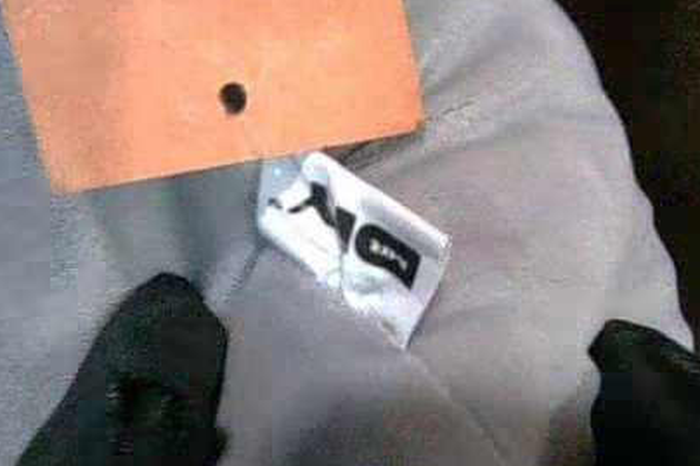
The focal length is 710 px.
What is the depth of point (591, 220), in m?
0.101
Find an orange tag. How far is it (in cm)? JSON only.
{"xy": [207, 19], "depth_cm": 8.4}
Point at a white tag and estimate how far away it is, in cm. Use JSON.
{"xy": [349, 233], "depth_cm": 10.3}
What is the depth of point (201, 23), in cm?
8.4
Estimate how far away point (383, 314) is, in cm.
10.4
